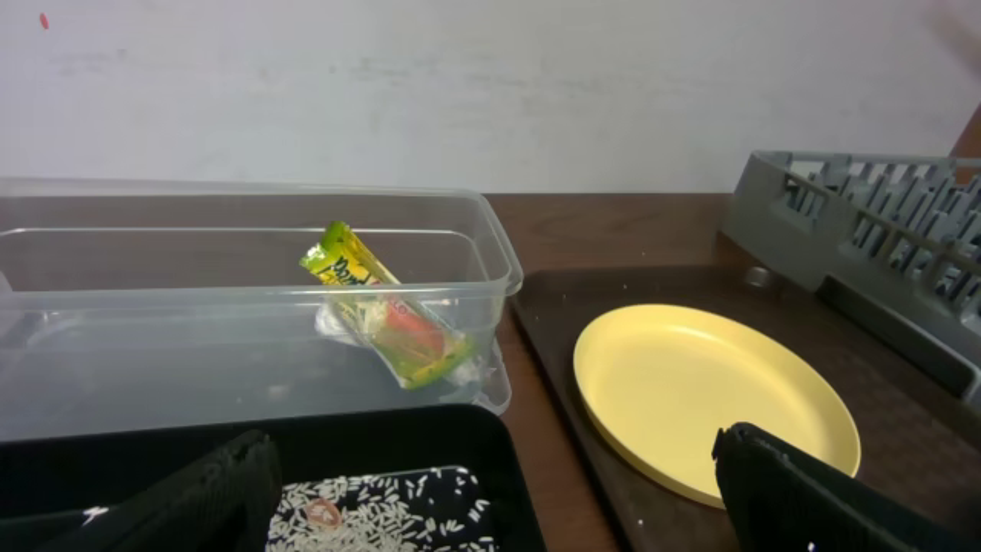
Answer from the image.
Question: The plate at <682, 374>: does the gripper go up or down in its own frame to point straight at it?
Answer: Down.

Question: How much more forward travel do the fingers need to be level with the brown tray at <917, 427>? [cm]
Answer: 19.9 centimeters.

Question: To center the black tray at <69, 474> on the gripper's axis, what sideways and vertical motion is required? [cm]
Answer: Left by 19.6 centimeters, then down by 11.1 centimeters.

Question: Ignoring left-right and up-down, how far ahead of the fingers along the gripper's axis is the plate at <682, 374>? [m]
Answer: 0.229 meters.

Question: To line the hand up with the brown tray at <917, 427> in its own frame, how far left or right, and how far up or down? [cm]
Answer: Right by 30.2 centimeters, then down by 17.9 centimeters.

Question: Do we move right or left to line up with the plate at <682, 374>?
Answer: Right.

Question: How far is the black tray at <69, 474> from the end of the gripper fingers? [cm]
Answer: 24.4 centimeters.

